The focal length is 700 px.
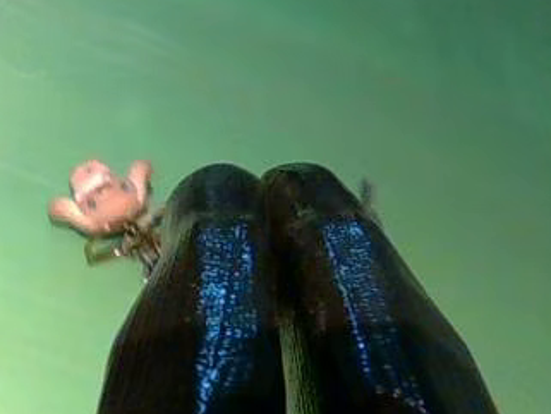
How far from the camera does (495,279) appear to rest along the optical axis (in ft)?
1.31

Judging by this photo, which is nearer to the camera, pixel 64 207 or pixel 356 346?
pixel 356 346

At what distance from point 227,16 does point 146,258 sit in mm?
204

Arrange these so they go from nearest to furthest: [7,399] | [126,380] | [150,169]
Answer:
[126,380], [7,399], [150,169]

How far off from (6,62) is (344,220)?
12.90 inches

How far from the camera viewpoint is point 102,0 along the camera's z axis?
41.5 cm

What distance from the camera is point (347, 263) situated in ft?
0.23

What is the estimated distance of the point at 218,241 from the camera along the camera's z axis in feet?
0.24

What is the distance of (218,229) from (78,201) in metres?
0.25

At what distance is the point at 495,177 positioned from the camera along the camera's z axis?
0.45 metres

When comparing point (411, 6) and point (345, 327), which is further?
point (411, 6)

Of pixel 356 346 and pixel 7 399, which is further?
pixel 7 399

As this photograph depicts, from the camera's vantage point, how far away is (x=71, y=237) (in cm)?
31.0

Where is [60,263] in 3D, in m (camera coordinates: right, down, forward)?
(-0.094, 0.025, 0.301)

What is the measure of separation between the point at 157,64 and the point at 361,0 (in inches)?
7.83

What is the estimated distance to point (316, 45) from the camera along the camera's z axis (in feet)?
1.54

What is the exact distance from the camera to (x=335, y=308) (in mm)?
68

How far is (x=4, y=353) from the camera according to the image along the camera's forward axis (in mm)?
271

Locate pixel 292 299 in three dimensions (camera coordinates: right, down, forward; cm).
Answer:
(0.2, 1.0, 7.5)

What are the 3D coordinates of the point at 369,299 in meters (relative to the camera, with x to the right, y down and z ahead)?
(0.009, 0.009, 0.068)

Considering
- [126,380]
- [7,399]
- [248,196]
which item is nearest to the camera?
[126,380]
